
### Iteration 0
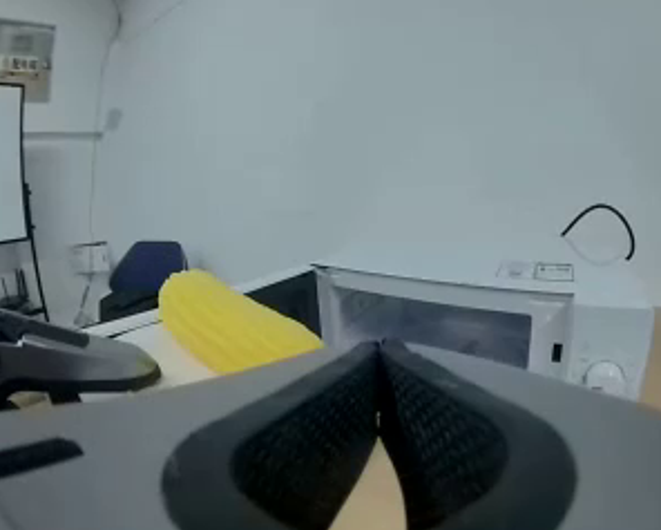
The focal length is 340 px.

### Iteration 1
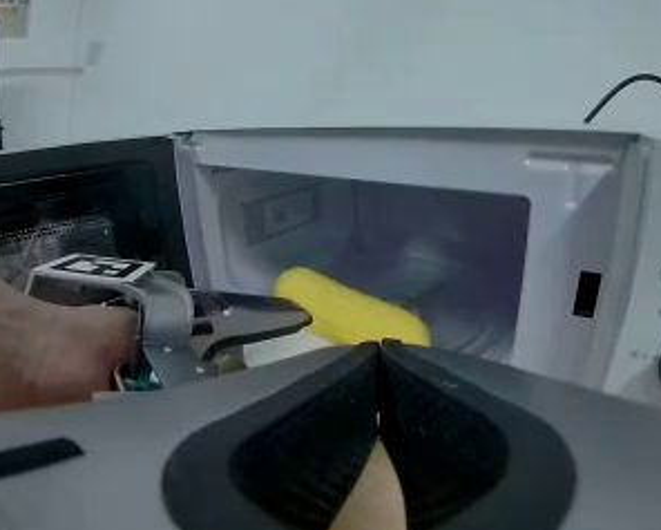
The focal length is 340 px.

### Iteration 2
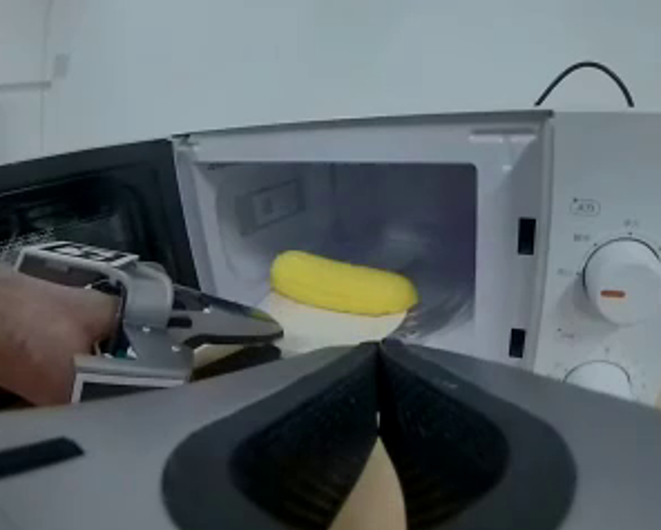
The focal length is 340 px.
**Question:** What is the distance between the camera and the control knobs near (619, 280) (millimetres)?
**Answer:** Maybe 112 millimeters.

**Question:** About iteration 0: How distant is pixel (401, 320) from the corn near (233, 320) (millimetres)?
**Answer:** Looks like 529 millimeters.

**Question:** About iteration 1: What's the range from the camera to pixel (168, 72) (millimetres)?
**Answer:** Close to 1180 millimeters.

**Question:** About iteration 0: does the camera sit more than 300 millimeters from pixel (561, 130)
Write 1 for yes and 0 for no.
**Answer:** 1

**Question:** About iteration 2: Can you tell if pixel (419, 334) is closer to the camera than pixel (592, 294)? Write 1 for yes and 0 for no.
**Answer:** 0

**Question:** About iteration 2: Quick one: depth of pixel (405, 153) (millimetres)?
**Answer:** I'd say 187 millimeters.

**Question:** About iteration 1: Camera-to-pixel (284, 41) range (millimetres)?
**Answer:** The depth is 795 millimeters.

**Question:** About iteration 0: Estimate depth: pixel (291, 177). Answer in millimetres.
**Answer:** Roughly 1163 millimeters.

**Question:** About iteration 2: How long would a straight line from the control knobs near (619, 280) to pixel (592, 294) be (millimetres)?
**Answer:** The distance is about 14 millimeters.

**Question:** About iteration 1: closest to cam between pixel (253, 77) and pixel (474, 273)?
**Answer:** I'd say pixel (474, 273).

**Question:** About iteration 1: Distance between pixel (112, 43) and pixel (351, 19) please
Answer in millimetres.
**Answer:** Around 1619 millimeters, point to point.

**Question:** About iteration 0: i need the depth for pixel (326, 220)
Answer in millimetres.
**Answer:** 1118 millimeters or so.

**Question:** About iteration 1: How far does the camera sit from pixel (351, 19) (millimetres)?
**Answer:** The depth is 655 millimeters.

